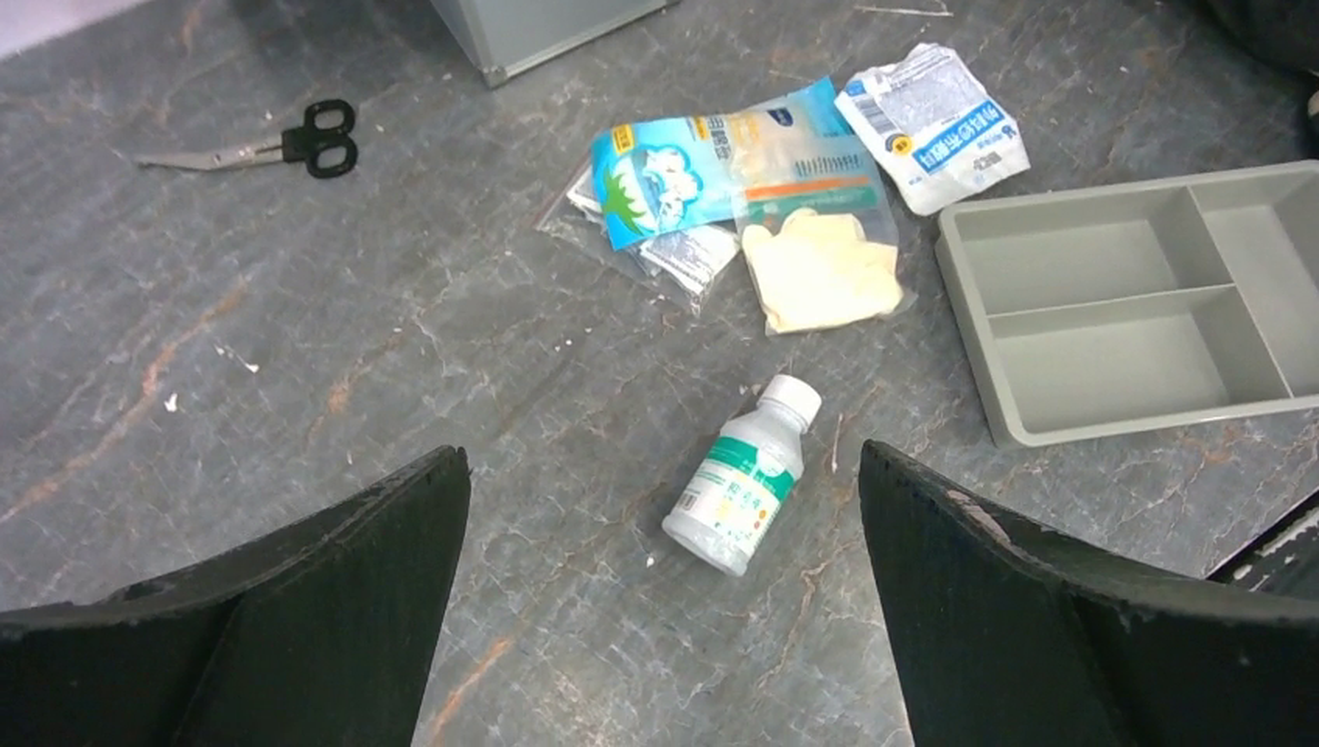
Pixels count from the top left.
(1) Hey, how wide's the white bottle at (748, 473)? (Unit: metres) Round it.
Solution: ~0.04 m.
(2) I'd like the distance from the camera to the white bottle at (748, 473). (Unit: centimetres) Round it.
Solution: ~32 cm.
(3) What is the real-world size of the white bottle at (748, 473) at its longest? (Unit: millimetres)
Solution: ~101 mm.
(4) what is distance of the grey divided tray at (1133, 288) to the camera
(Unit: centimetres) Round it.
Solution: ~40 cm.
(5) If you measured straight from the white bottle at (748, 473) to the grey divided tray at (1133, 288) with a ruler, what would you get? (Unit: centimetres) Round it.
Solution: ~27 cm.
